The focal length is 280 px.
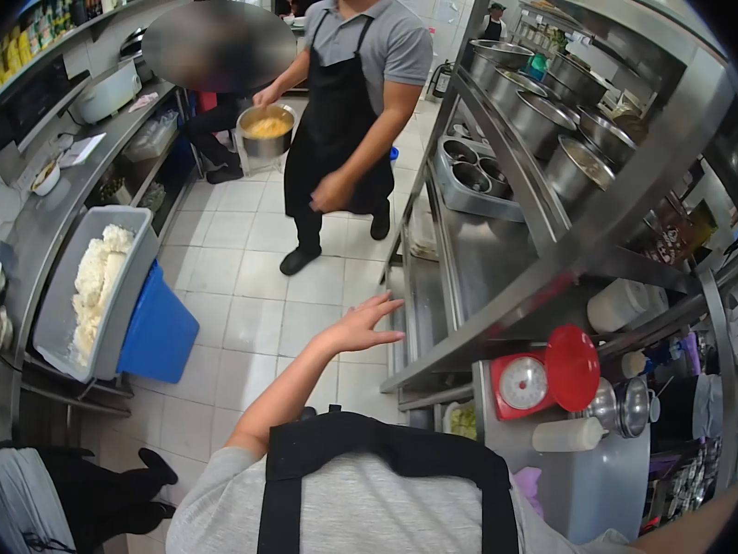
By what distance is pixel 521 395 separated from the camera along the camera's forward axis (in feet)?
1.57

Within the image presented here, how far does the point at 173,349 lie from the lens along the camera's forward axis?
1.03 meters

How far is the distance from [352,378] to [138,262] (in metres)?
1.05

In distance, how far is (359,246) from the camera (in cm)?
162.4

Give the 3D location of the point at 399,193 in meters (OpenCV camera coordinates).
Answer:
(0.202, -0.552, 1.826)

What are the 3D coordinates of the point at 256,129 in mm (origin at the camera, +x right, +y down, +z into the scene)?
(-372, -499, 808)

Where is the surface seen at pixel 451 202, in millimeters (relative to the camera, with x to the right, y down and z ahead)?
(223, -202, 724)

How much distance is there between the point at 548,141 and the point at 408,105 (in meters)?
0.43

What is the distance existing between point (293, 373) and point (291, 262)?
1163mm

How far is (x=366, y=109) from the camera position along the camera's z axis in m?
0.79

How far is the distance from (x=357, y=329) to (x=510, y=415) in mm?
379

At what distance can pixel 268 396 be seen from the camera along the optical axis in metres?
0.34

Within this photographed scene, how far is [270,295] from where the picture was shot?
1425 mm

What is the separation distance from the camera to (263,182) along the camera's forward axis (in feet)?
5.88

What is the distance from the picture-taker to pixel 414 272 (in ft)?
3.29

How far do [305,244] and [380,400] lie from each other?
0.86m

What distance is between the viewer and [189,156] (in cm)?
147.9
